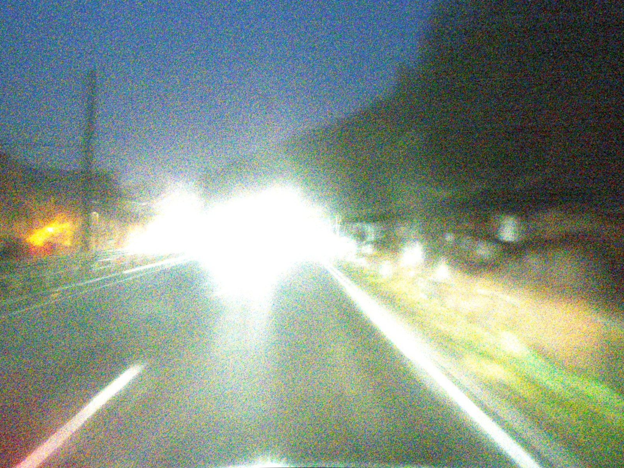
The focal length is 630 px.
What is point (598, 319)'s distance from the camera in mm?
6055

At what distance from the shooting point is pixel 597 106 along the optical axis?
1590cm

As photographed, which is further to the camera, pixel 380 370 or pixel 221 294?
pixel 221 294

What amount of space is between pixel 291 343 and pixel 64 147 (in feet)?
89.2

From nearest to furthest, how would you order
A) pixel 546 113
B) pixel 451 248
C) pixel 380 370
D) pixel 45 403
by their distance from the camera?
pixel 45 403 → pixel 380 370 → pixel 451 248 → pixel 546 113

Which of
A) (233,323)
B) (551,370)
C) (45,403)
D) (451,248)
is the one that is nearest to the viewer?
(45,403)

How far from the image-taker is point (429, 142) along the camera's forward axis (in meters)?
34.2

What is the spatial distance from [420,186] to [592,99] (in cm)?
2313

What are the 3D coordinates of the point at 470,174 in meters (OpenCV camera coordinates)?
(6.79, -2.42, 27.04)

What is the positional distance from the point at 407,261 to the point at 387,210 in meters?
22.8

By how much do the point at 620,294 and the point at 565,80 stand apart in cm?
1287

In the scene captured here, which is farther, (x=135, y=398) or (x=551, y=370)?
(x=551, y=370)

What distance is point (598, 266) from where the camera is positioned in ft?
19.9

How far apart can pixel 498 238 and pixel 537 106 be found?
40.6 feet

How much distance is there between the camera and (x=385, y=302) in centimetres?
1335

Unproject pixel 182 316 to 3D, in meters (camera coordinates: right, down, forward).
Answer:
(-2.32, 1.40, 11.28)

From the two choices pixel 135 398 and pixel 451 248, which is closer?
pixel 135 398

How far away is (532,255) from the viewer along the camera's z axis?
26.0 ft

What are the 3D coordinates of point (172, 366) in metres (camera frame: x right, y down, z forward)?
(-1.59, 1.44, 7.19)

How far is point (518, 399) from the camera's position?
5.72m

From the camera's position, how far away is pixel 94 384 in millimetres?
6375

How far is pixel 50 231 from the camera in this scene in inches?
1083

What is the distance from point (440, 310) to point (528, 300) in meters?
3.68
